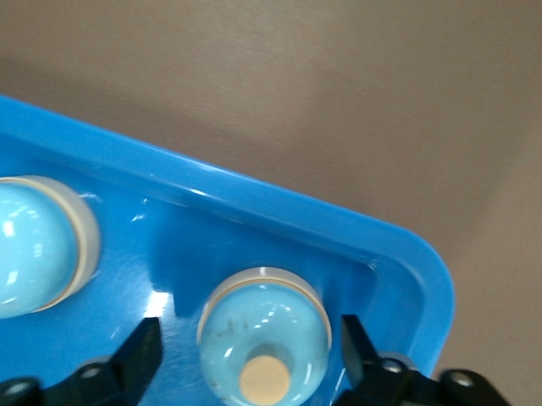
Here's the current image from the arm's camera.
To center the pale dome at (x=37, y=246) on the gripper's axis, what sideways and vertical motion is required, in inches? Reply in plain English.
To point right at the pale dome at (x=37, y=246), I need to shift 3.2 in left and 1.8 in up.
Where is the blue bell at (x=263, y=334) left-right relative to the gripper fingers, and how far, in inches? Reply in plain English.
The sideways correction needed to align the end effector with the blue bell at (x=263, y=334) is 0.3 in right.
